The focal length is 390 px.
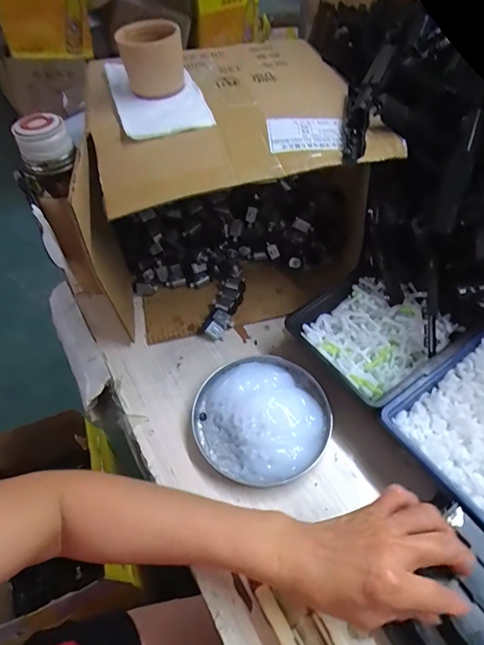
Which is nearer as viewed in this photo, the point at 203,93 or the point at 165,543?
the point at 165,543

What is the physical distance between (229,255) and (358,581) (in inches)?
17.00

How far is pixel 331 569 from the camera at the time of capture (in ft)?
0.853

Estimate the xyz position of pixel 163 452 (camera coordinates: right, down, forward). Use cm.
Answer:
(-8.4, 13.9, 41.7)

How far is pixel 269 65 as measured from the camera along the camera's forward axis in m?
0.461

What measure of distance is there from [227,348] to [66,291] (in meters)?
0.255

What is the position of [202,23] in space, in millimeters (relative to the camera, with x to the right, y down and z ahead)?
(-168, -1268, 1654)

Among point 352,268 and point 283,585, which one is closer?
point 283,585

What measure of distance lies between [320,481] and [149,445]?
18.3 cm

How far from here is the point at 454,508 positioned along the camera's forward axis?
32.2cm

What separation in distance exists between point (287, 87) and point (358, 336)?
11.41 inches

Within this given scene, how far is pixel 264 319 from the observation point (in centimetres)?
52.3

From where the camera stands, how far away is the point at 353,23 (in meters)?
0.528

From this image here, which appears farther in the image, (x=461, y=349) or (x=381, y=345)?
(x=381, y=345)

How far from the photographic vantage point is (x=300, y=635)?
30.6cm

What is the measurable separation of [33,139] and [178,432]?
0.341 meters

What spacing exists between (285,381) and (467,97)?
1.151 ft

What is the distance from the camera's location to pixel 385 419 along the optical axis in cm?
36.8

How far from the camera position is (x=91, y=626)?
455 mm

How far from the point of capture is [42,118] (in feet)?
1.334

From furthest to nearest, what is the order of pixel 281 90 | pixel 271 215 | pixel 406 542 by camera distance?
1. pixel 271 215
2. pixel 281 90
3. pixel 406 542

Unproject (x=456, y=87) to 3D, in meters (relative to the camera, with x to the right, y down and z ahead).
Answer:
(0.220, -0.242, 0.402)

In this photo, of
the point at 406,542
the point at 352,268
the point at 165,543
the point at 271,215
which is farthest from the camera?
the point at 271,215
